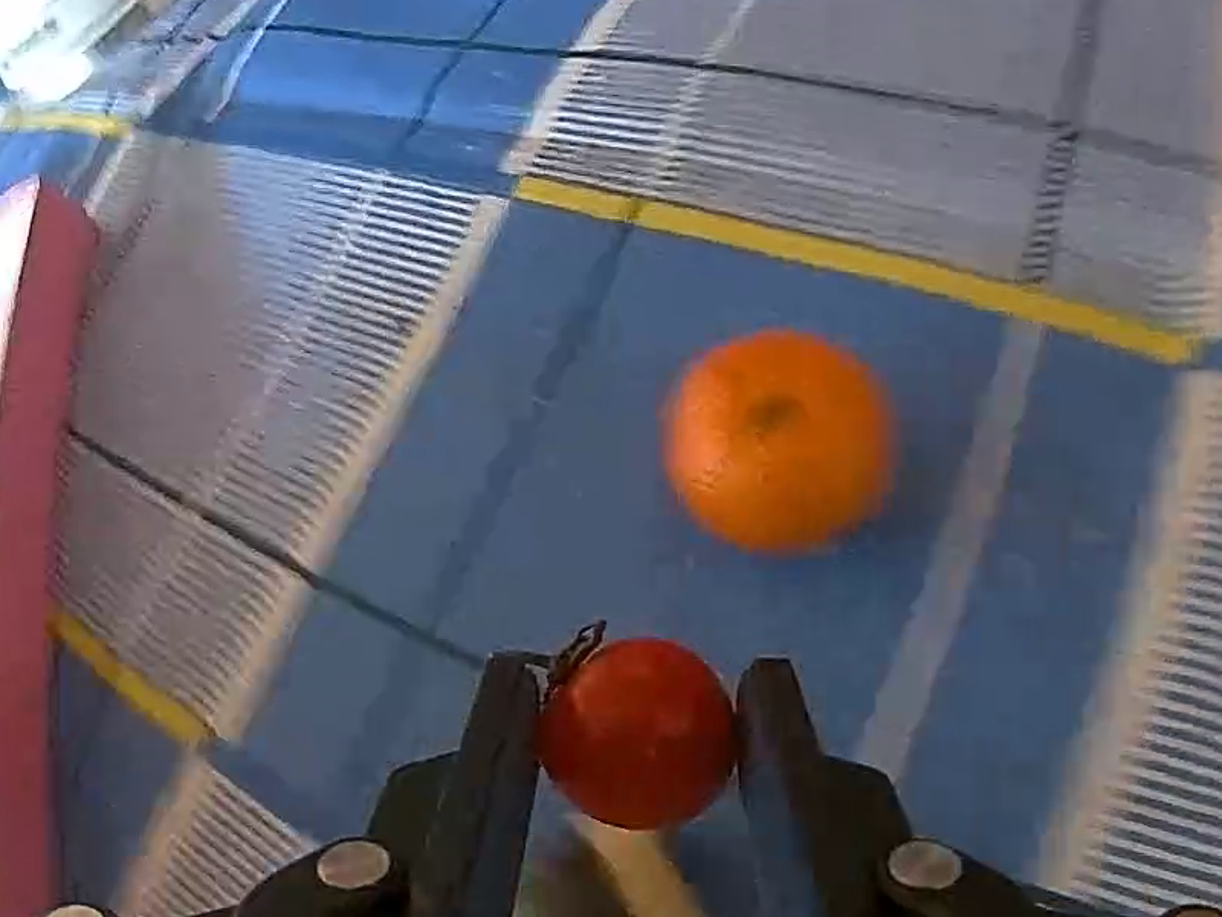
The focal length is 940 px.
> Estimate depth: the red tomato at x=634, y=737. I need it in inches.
4.3
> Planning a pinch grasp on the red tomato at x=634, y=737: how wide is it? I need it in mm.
25
